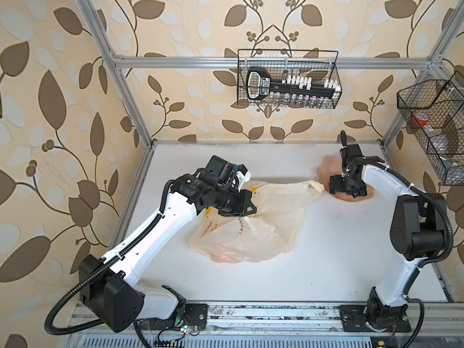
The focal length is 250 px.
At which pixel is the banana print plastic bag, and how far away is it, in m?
(265, 234), 0.719 m
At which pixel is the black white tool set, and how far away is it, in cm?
(281, 90), 85.4 cm
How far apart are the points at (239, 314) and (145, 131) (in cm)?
89.9
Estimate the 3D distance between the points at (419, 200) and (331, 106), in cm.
47.7
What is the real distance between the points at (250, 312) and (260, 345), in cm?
8.8
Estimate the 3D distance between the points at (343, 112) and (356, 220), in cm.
48.3
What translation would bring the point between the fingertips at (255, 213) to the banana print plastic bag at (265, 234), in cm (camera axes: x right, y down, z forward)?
2.6, 5.8, -2.1
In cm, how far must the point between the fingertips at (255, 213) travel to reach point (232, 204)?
12.3
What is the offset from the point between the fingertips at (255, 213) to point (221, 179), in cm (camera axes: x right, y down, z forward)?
-8.6, -10.9, -13.5
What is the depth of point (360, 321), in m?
0.742
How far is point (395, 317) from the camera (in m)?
0.688
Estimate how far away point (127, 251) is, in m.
0.427
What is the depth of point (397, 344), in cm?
71.3
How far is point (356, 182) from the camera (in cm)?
77.8
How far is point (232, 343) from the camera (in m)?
0.720
